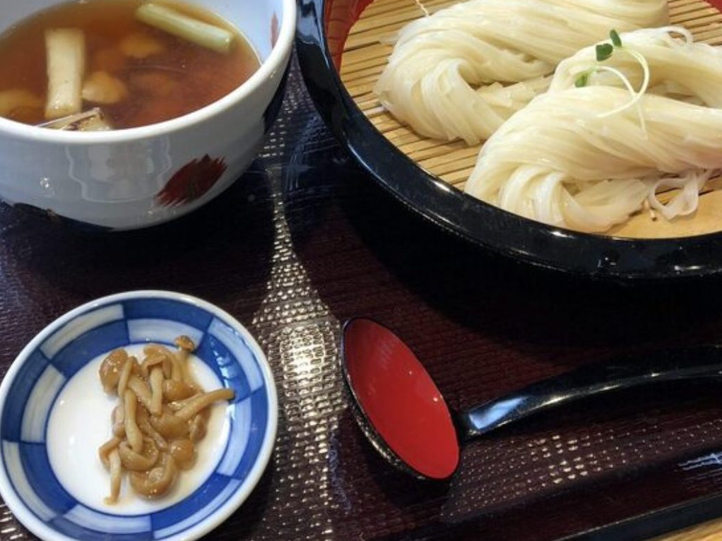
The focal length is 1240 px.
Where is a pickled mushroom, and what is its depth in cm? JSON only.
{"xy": [153, 417], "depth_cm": 36.9}
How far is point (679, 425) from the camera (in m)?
0.391
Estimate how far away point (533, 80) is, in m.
0.495
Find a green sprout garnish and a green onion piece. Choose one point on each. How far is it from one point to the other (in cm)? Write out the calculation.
Green sprout garnish: at (604, 56), depth: about 46.2 cm
Green onion piece: at (185, 27), depth: about 44.7 cm
Gap across the image: about 15.5 cm
Depth gap = 46.2 - 44.7 = 1.5 cm
Straight-line distance = sqrt(gap across the image^2 + depth gap^2) = sqrt(15.5^2 + 1.5^2) = 15.6 cm
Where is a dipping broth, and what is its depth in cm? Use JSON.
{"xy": [108, 64], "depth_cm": 43.4}
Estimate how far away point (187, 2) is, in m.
0.457
